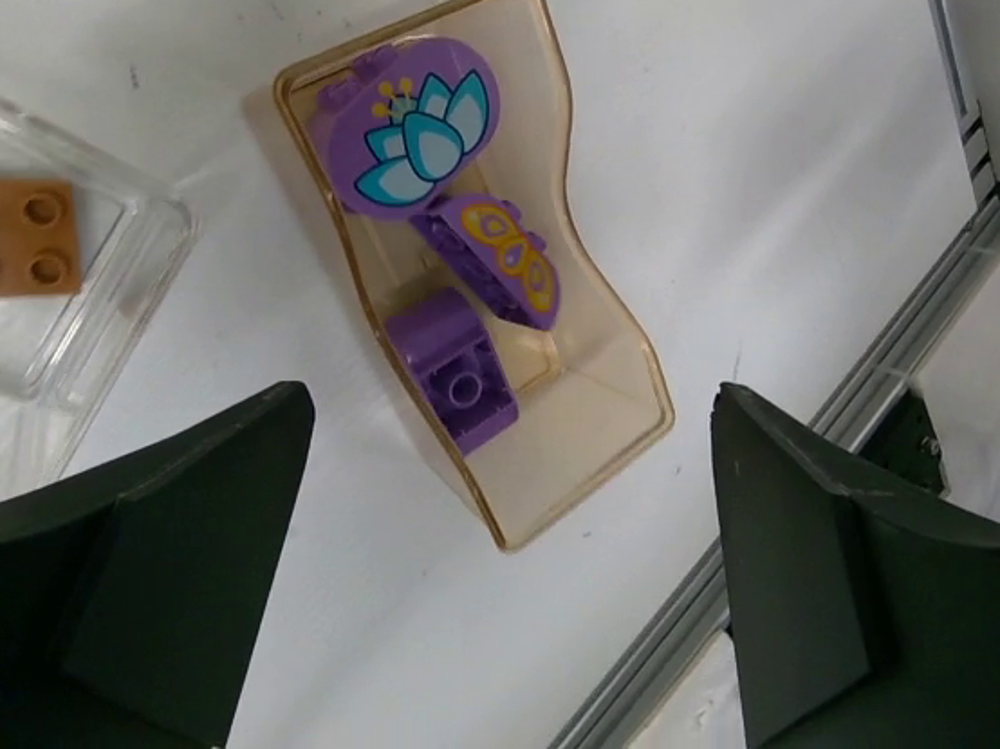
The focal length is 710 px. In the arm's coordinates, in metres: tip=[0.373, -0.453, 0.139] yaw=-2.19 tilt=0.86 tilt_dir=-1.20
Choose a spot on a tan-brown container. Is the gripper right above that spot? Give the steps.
Tan-brown container: at (603, 425)
Where the gripper would land: (322, 314)
Offset right in the image ≈ 0.089 m
Offset up in the image ≈ -0.042 m
Image right, in the arm's axes = (cos(yaw), sin(yaw)) = (cos(-2.19), sin(-2.19)) = (-0.580, -0.814)
Image up, in the arm's axes = (-sin(yaw), cos(yaw)) = (0.814, -0.580)
Move = offset right × image right + offset up × image up = 0.089 × (-0.580, -0.814) + (-0.042) × (0.814, -0.580) = (-0.086, -0.048) m
New position = tip + move = (0.373, -0.453) + (-0.086, -0.048) = (0.287, -0.501) m
Distance to move = √((-0.086)² + (-0.048)²) = 0.098 m
Lined up (within 0.02 m)? 0.098 ≥ 0.02, so no
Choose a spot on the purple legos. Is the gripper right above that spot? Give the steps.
Purple legos: at (405, 136)
Where the gripper would land: (322, 314)
Offset right in the image ≈ 0.017 m
Offset up in the image ≈ 0.059 m
Image right, in the arm's axes = (cos(yaw), sin(yaw)) = (cos(-2.19), sin(-2.19)) = (-0.580, -0.814)
Image up, in the arm's axes = (-sin(yaw), cos(yaw)) = (0.814, -0.580)
Move = offset right × image right + offset up × image up = 0.017 × (-0.580, -0.814) + 0.059 × (0.814, -0.580) = (0.038, -0.048) m
New position = tip + move = (0.373, -0.453) + (0.038, -0.048) = (0.411, -0.501) m
Distance to move = √(0.038² + (-0.048)²) = 0.061 m
Lined up (within 0.02 m)? 0.061 ≥ 0.02, so no
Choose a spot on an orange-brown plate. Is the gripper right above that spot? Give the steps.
Orange-brown plate: at (8, 237)
Where the gripper would land: (322, 314)
Offset right in the image ≈ -0.086 m
Offset up in the image ≈ 0.031 m
Image right, in the arm's axes = (cos(yaw), sin(yaw)) = (cos(-2.19), sin(-2.19)) = (-0.580, -0.814)
Image up, in the arm's axes = (-sin(yaw), cos(yaw)) = (0.814, -0.580)
Move = offset right × image right + offset up × image up = -0.086 × (-0.580, -0.814) + 0.031 × (0.814, -0.580) = (0.075, 0.052) m
New position = tip + move = (0.373, -0.453) + (0.075, 0.052) = (0.448, -0.401) m
Distance to move = √(0.075² + 0.052²) = 0.091 m
Lined up (within 0.02 m)? 0.091 ≥ 0.02, so no
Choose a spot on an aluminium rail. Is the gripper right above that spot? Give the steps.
Aluminium rail: at (916, 334)
Where the gripper would land: (322, 314)
Offset right in the image ≈ 0.380 m
Offset up in the image ≈ -0.049 m
Image right, in the arm's axes = (cos(yaw), sin(yaw)) = (cos(-2.19), sin(-2.19)) = (-0.580, -0.814)
Image up, in the arm's axes = (-sin(yaw), cos(yaw)) = (0.814, -0.580)
Move = offset right × image right + offset up × image up = 0.380 × (-0.580, -0.814) + (-0.049) × (0.814, -0.580) = (-0.260, -0.281) m
New position = tip + move = (0.373, -0.453) + (-0.260, -0.281) = (0.113, -0.734) m
Distance to move = √((-0.260)² + (-0.281)²) = 0.383 m
Lined up (within 0.02 m)? 0.383 ≥ 0.02, so no
